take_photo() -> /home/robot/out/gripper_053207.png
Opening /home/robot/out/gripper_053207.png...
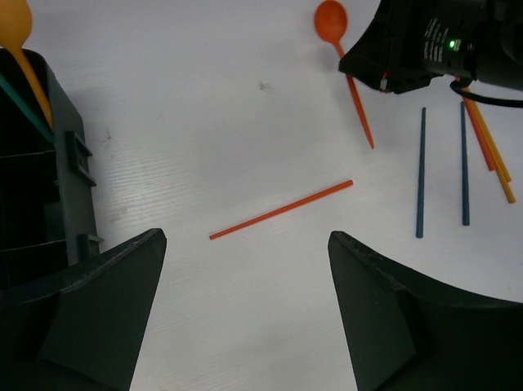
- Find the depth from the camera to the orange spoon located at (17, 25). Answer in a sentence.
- The orange spoon located at (17, 25) sits about 22.5 cm away.
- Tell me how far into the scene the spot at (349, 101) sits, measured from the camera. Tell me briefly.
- 42.0 cm from the camera.
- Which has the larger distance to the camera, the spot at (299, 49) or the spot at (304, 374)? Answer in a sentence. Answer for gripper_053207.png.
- The spot at (299, 49) is further.
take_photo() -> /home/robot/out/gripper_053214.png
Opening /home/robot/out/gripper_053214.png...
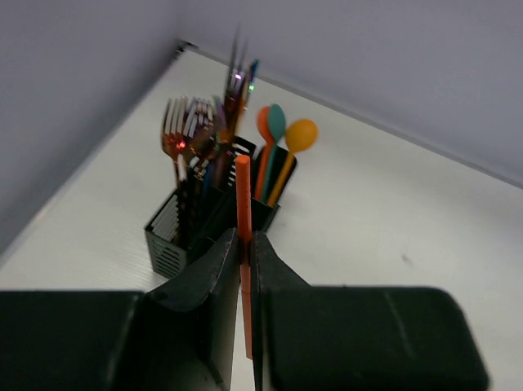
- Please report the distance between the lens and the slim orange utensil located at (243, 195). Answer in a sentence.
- I'd say 12.5 cm.
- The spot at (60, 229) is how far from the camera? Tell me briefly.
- Approximately 39.1 cm.
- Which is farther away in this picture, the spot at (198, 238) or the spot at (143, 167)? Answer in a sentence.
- The spot at (143, 167), it's more distant.
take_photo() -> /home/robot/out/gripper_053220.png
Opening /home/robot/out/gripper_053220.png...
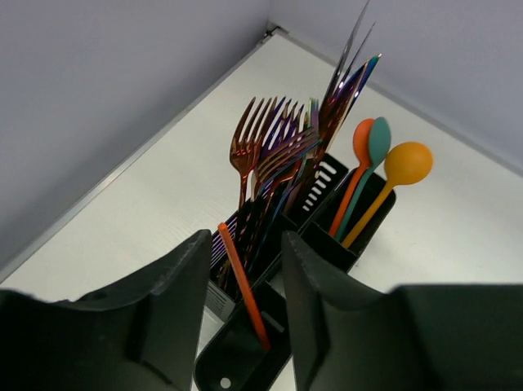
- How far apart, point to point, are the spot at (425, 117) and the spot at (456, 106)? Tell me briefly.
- 4.6 cm
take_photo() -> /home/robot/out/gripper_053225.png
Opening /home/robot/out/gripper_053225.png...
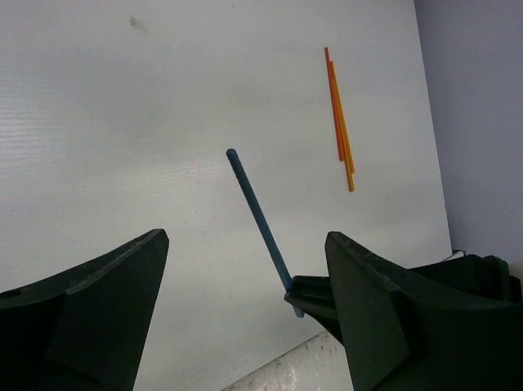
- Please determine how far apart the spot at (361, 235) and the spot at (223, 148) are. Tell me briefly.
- Roughly 28.8 cm in a straight line.
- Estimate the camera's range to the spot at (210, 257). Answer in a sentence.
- It's roughly 38.3 cm from the lens.
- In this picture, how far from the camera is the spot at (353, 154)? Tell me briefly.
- Close to 53.9 cm.
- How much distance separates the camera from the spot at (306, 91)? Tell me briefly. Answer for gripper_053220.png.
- Maybe 48.9 cm.
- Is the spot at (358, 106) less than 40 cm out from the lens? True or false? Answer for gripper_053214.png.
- False
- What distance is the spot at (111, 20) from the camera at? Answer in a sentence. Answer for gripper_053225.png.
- That's 33.3 cm.
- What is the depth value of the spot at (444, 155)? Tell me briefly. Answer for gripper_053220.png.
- Approximately 47.3 cm.
